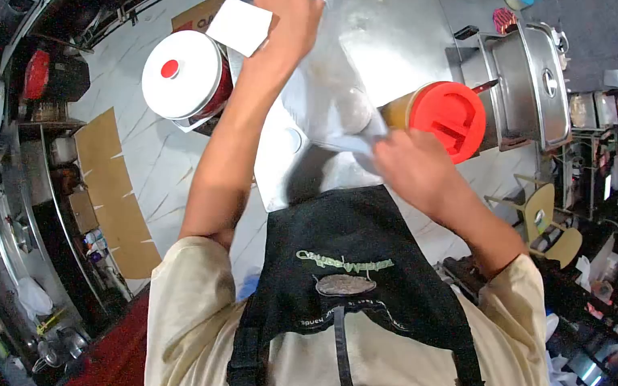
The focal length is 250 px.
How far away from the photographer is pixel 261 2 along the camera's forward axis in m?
0.212

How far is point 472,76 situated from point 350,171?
19.69 inches

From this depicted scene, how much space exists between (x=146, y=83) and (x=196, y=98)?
0.197 m

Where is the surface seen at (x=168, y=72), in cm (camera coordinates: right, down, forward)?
(-38.6, -31.1, 53.3)

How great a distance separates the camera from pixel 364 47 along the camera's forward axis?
0.580 metres

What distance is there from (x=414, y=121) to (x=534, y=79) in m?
0.333

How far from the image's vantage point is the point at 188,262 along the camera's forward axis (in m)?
0.251

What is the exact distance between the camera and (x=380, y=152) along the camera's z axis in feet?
0.892

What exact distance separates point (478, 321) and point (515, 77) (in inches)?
24.59

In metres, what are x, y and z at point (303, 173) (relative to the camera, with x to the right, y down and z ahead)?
(-0.015, -0.053, 0.673)

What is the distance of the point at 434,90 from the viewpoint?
37.3 centimetres

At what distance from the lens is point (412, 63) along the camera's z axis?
590mm

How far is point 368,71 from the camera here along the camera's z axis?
1.938 ft

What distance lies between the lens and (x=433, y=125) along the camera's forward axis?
403 millimetres

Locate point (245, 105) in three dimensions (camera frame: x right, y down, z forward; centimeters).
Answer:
(-6.8, -9.1, 24.7)

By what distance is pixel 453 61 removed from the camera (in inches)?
23.37
